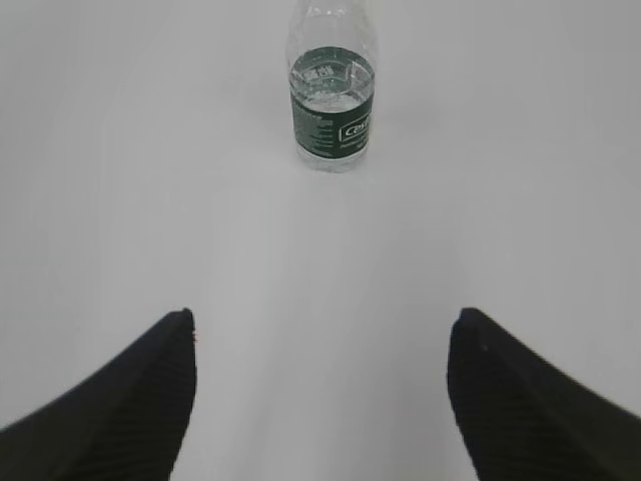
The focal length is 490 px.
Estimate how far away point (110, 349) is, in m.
0.331
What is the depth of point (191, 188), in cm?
38.8
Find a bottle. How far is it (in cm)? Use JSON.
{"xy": [333, 35], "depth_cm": 28.6}
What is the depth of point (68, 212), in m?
0.380
